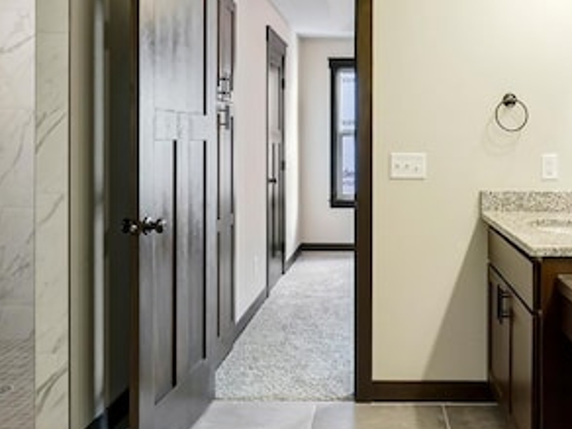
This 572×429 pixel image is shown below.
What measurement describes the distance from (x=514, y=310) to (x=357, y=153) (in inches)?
41.1

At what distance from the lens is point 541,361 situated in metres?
1.88

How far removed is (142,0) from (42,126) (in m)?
0.59

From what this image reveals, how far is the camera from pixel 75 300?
242 cm

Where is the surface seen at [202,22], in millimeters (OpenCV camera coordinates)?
(-371, -882, 2735)

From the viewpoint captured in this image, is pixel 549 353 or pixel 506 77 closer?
pixel 549 353

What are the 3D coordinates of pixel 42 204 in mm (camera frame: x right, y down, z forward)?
(-886, -49, 2362)

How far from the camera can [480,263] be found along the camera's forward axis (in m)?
2.84

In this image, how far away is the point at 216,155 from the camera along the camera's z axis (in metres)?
3.03

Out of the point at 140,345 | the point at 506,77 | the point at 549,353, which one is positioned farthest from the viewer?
the point at 506,77

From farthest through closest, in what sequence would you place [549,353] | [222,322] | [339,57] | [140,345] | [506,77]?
[339,57], [222,322], [506,77], [140,345], [549,353]

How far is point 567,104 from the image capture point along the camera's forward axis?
270 cm

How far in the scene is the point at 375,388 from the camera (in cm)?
295

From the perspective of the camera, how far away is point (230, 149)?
3372 mm

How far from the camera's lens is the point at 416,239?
113 inches

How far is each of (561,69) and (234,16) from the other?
76.1 inches

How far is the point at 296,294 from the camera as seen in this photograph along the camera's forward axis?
16.7ft

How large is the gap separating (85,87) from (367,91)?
1226 mm

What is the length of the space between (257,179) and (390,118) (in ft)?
6.23

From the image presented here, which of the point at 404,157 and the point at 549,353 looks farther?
the point at 404,157

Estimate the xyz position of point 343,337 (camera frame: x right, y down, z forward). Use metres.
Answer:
(0.39, 0.78, 3.94)

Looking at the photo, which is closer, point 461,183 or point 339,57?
point 461,183

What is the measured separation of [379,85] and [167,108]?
3.29 feet
